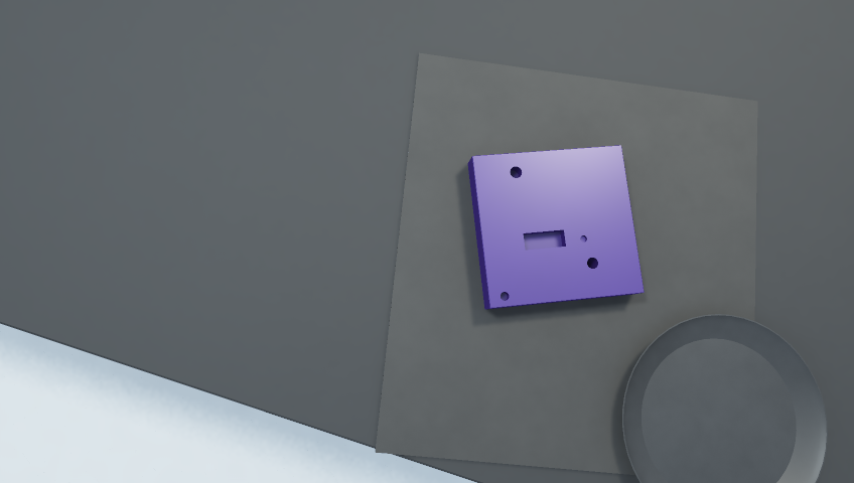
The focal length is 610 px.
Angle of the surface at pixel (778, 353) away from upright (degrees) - 65 degrees
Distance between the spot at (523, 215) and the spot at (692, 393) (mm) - 241 mm
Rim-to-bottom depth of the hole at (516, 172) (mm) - 14 mm
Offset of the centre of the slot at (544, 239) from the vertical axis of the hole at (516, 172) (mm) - 71 mm
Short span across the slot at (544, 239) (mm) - 16 mm
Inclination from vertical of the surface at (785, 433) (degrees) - 90 degrees
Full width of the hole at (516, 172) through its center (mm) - 12 mm
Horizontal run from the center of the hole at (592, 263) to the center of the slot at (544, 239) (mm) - 51 mm
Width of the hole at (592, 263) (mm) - 11 mm
